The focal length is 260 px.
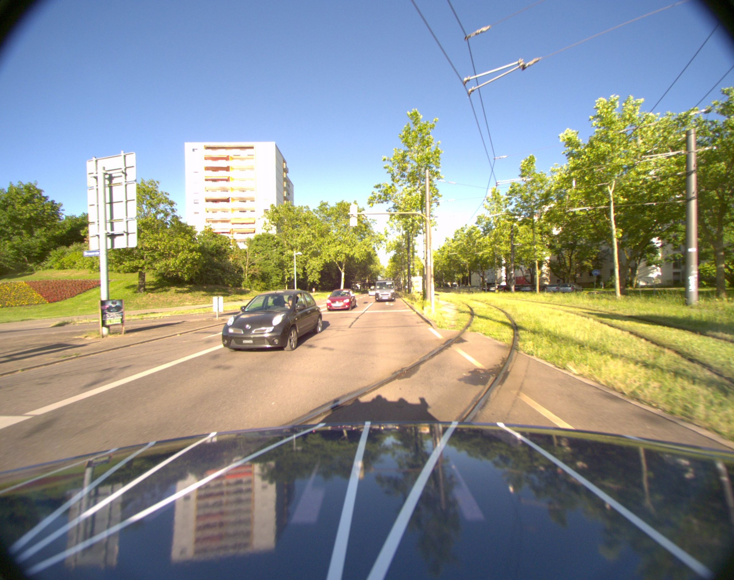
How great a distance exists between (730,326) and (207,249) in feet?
128

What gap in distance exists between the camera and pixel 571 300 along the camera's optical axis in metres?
15.7

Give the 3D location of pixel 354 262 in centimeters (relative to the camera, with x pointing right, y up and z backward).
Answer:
(-328, 708, -6060)

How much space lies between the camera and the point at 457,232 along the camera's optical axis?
45792 millimetres

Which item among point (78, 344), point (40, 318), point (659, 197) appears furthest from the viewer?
point (659, 197)

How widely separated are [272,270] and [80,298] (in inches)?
913

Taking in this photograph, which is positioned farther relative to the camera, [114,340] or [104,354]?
[114,340]

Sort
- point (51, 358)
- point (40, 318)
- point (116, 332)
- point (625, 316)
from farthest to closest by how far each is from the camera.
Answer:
point (40, 318)
point (116, 332)
point (625, 316)
point (51, 358)

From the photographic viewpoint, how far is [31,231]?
28.9 m

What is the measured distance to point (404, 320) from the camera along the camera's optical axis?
1133 centimetres

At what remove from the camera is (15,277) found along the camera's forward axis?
27482 millimetres

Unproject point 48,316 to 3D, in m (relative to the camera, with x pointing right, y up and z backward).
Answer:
(-23.38, -1.70, -18.85)

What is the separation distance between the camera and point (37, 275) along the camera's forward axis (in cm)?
2814

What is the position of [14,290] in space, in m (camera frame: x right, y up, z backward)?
(-32.75, 0.26, -23.86)

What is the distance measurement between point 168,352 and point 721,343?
13.5 metres

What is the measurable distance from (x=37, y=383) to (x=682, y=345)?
1332 cm

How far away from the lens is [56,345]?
320 inches

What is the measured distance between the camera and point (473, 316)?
11.4m

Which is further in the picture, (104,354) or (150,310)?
(150,310)

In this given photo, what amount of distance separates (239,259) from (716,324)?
43.5 m

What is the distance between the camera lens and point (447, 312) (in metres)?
13.2

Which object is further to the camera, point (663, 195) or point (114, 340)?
point (663, 195)

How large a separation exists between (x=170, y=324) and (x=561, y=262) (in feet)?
202
